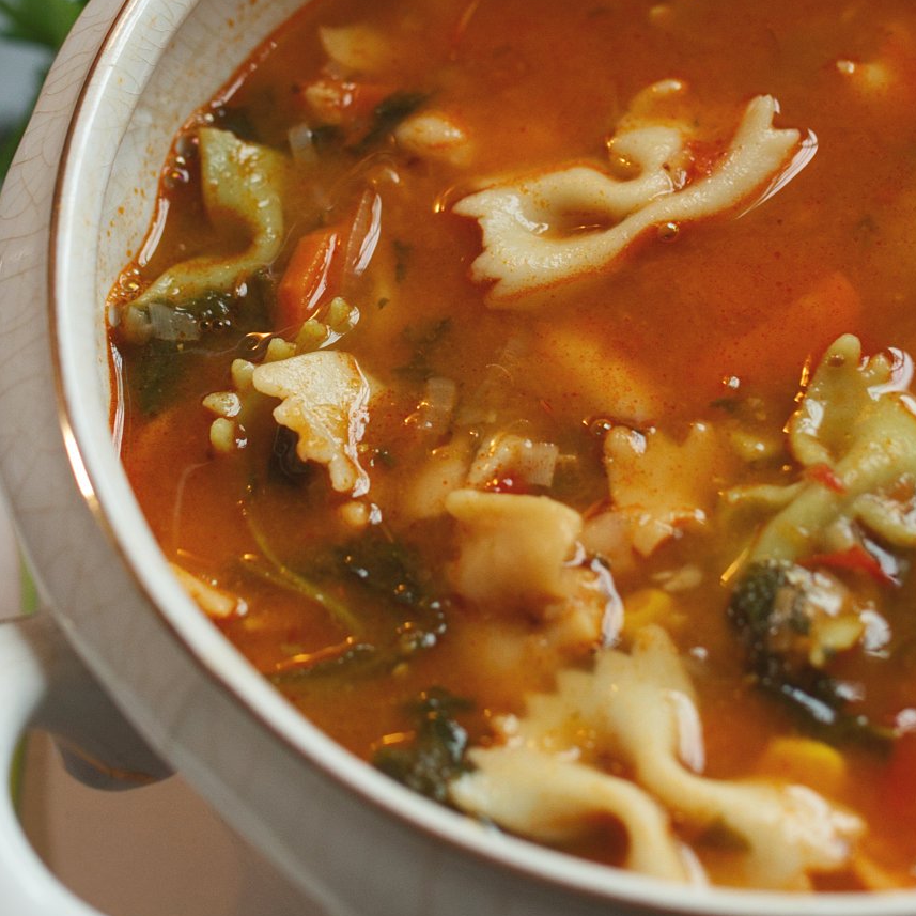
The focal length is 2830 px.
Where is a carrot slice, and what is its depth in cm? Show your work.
Position in the image: (783, 337)
Endpoints: (699, 387), (857, 294)
Size in the image = √((857 - 699)² + (387 - 294)²) = 183 px
Physical size ≈ 2.3 cm
Depth = focal length · physical size / size in the image = 2830 · 2.3 / 183 = 35.6 cm
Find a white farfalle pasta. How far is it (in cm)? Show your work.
Position in the image: (661, 770)
Endpoints: (510, 731), (853, 847)
Size in the image = √((853 - 510)² + (847 - 731)²) = 362 px
Physical size ≈ 4.0 cm
Depth = focal length · physical size / size in the image = 2830 · 4.0 / 362 = 31.3 cm
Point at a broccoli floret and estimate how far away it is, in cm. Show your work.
Position in the image: (797, 649)
Endpoints: (750, 563), (851, 743)
Size in the image = √((851 - 750)² + (743 - 563)²) = 206 px
Physical size ≈ 2.4 cm
Depth = focal length · physical size / size in the image = 2830 · 2.4 / 206 = 33.0 cm
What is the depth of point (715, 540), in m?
0.335
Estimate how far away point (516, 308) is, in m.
0.358
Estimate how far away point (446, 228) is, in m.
0.367
